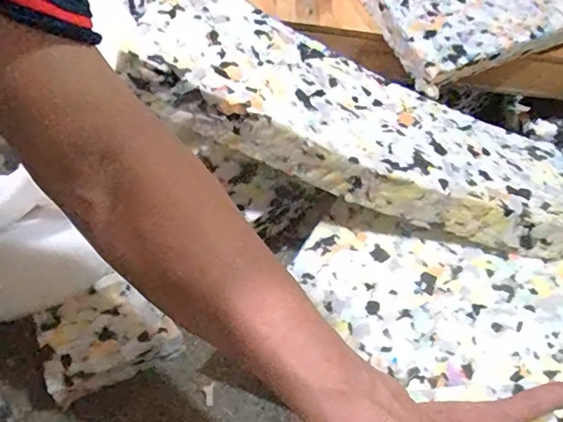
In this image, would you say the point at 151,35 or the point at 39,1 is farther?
the point at 151,35

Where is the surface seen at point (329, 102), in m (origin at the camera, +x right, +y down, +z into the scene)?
(0.043, -0.094, 0.445)

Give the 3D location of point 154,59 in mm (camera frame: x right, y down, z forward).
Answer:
(-92, -110, 389)

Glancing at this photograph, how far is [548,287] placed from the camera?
0.412 m

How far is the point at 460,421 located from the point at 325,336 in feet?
0.290

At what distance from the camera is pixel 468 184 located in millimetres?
426

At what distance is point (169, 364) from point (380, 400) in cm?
23.1

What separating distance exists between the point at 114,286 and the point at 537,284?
366 mm

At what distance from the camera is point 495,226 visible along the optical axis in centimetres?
42.2

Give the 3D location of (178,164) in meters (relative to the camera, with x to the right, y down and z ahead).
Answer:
(-0.056, -0.026, 0.289)

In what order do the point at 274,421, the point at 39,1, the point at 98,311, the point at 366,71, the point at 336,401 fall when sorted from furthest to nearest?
the point at 366,71 → the point at 98,311 → the point at 274,421 → the point at 336,401 → the point at 39,1

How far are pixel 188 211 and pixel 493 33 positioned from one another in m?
0.409

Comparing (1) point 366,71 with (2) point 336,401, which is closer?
(2) point 336,401

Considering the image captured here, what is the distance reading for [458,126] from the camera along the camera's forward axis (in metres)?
0.497

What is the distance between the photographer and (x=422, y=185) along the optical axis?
41.1 cm

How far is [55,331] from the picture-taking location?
0.427 metres

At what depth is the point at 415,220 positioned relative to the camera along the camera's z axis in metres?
0.438

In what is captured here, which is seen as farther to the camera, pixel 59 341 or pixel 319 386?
pixel 59 341

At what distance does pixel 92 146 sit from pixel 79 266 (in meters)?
0.300

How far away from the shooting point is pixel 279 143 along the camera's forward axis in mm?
410

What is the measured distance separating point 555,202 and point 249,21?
1.048 ft

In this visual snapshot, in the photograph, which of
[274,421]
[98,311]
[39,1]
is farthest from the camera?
[98,311]

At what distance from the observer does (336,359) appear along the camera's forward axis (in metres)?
0.263
